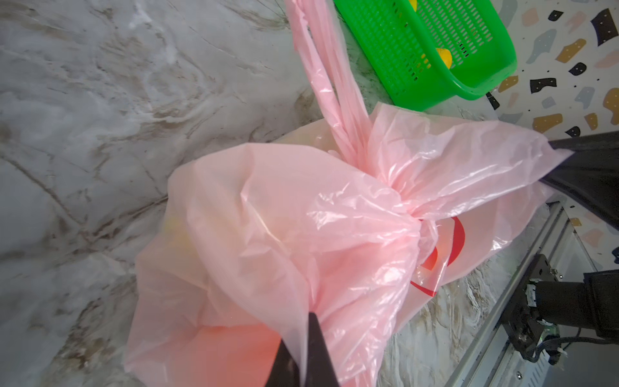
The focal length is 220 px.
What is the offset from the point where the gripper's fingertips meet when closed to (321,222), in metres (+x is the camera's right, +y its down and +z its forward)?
(0.008, -0.043, 0.007)

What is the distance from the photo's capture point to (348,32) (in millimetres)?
359

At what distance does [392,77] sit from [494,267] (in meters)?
0.340

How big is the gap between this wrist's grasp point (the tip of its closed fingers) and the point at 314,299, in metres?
0.013

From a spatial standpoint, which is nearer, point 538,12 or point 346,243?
point 346,243

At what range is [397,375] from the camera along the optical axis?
0.249 metres

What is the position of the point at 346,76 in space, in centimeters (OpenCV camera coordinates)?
(2.4, -7.1, 12.9)

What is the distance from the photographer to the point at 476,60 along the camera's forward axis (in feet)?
1.344

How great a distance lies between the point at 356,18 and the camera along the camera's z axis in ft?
1.097

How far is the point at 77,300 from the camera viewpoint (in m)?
0.159

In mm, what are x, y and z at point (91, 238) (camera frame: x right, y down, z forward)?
(-168, 24, 170)

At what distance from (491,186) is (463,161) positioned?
0.067ft

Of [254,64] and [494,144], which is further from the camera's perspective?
[254,64]

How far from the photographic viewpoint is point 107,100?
7.75 inches

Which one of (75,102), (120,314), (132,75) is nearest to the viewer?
(120,314)

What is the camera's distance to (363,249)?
0.105 m

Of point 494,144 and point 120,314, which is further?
point 120,314

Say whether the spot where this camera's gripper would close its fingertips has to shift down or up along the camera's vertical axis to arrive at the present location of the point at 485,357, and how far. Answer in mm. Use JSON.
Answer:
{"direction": "down", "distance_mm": 155}

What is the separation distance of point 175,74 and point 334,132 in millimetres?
200

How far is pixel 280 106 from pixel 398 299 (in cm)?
24.1

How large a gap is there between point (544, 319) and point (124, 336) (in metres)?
0.571

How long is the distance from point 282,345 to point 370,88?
368mm

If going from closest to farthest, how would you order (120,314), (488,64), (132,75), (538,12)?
1. (120,314)
2. (132,75)
3. (488,64)
4. (538,12)

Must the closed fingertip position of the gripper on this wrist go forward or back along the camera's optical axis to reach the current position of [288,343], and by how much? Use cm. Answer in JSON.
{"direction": "back", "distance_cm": 1.9}

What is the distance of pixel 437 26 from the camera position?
1.408 feet

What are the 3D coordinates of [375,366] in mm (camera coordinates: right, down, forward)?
(32, 70, 101)

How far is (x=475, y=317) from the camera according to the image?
12.69 inches
